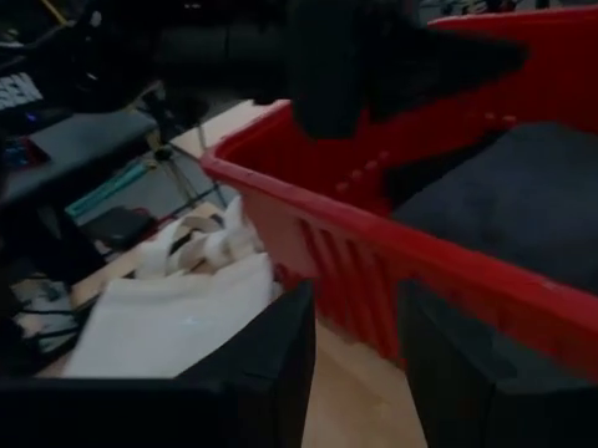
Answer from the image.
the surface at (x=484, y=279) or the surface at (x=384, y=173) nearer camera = surface at (x=484, y=279)
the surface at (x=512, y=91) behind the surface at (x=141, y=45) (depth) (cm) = 29.0
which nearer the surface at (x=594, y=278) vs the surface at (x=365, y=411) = surface at (x=594, y=278)
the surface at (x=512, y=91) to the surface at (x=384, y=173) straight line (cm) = 21.0
